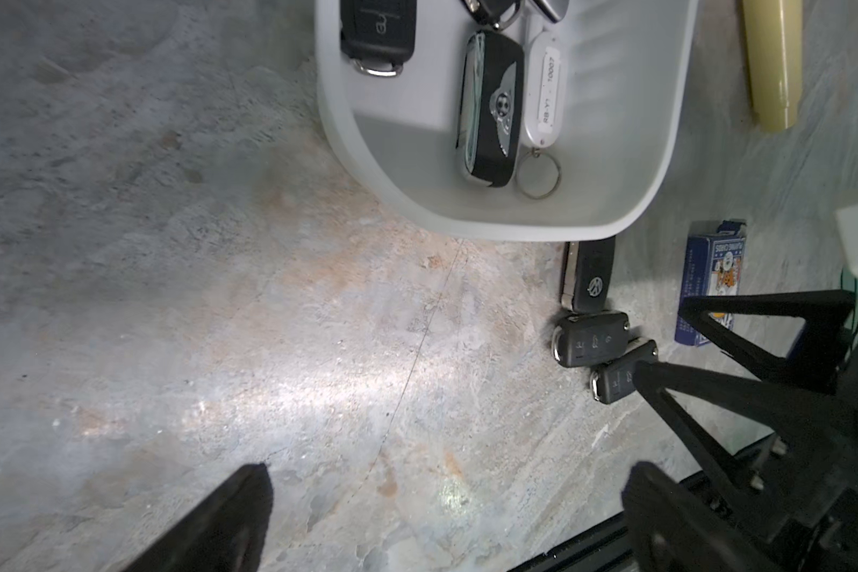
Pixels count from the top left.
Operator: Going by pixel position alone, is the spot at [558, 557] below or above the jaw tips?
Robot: The spot at [558, 557] appears below the jaw tips in the image.
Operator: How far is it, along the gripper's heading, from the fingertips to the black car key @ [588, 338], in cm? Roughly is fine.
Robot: Roughly 13cm ahead of the tips.
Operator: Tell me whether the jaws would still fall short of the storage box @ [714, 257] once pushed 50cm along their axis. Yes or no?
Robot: no
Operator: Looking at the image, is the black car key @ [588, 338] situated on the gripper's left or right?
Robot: Right, judging by the image.
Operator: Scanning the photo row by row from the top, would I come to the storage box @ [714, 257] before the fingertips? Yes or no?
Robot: Yes.
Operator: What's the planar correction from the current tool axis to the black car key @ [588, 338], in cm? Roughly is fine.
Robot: Shift 10cm to the right and 6cm down.
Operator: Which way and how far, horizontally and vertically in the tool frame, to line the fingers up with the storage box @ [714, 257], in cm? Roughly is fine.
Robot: You'd move 22cm to the right and 4cm down.
